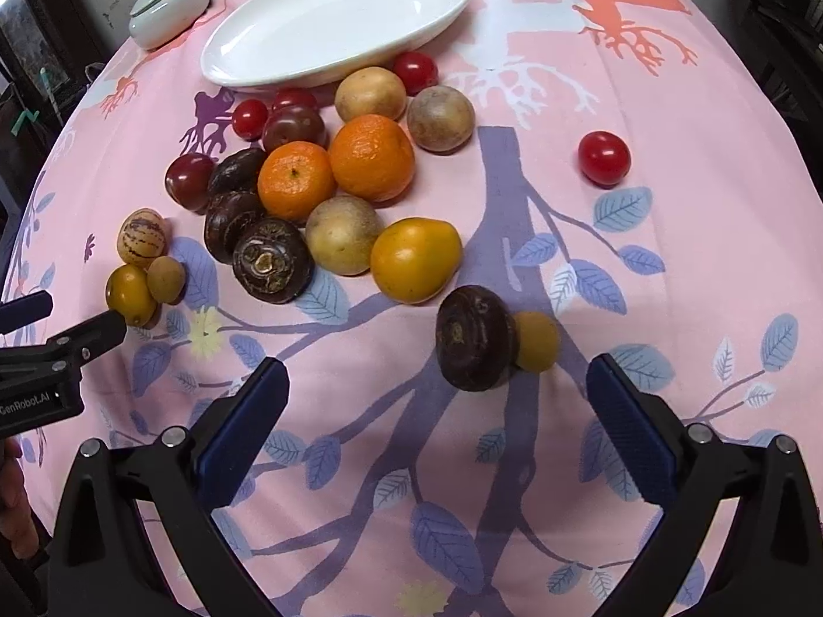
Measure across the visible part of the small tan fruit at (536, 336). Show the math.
Physical size ≈ 2.7 cm
Edges: (535, 311), (539, 373)
Size in pixels = √((539 - 535)² + (373 - 311)²) = 62 px
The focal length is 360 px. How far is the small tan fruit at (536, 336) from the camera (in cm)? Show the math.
Distance = focal length × physical size / size in pixels = 360 × 2.7 / 62 = 15.7 cm
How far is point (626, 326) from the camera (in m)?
0.160
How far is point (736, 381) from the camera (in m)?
0.134
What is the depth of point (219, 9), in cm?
35.3
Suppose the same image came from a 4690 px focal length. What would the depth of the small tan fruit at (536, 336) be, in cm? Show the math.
Distance = focal length × physical size / size in pixels = 4690 × 2.7 / 62 = 204.2 cm
